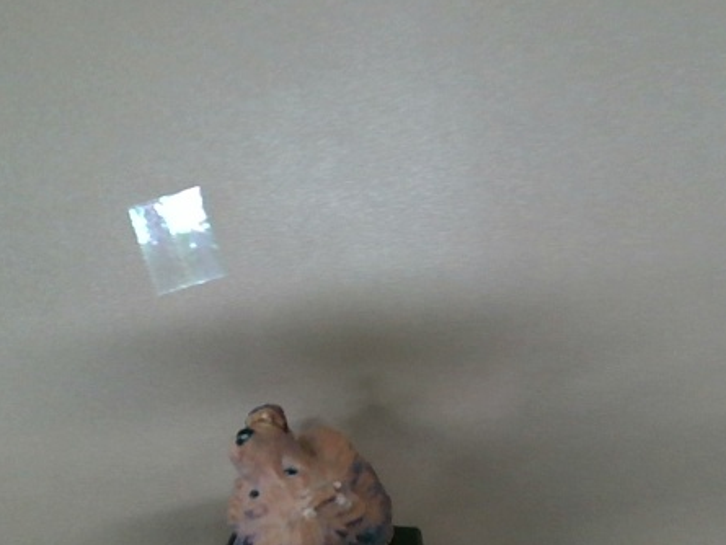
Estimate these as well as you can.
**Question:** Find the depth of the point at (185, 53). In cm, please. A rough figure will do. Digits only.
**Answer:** 20

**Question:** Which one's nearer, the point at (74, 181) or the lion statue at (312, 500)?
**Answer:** lion statue at (312, 500)

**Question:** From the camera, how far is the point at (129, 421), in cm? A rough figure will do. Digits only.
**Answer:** 21

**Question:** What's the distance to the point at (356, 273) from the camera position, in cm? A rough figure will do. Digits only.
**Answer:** 21

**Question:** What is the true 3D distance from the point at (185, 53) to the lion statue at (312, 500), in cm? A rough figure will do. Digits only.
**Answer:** 15

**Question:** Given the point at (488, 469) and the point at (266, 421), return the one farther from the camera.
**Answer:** point at (488, 469)

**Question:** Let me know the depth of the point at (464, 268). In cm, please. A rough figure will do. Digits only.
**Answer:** 21

